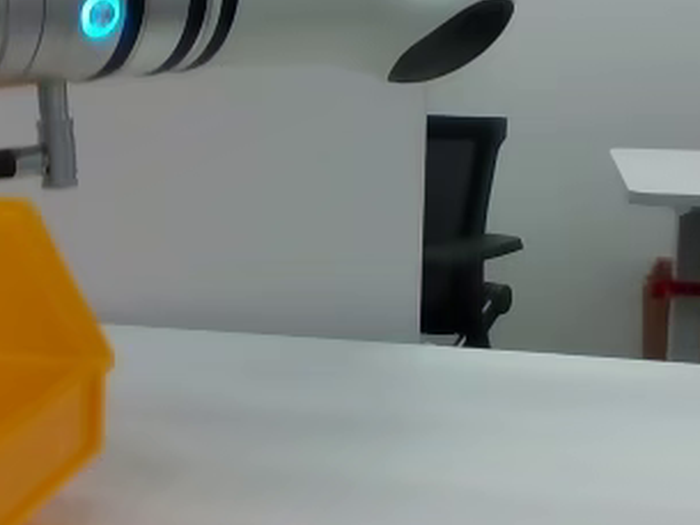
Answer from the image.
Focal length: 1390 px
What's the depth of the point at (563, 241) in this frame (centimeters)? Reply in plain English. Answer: Maybe 283 cm.
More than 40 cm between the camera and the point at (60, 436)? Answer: yep
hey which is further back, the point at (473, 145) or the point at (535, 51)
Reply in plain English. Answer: The point at (535, 51) is further.
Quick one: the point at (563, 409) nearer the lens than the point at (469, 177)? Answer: yep
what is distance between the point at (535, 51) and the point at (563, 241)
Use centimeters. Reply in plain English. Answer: Somewhere around 38 cm.
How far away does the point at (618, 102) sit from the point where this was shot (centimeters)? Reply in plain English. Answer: Close to 276 cm.
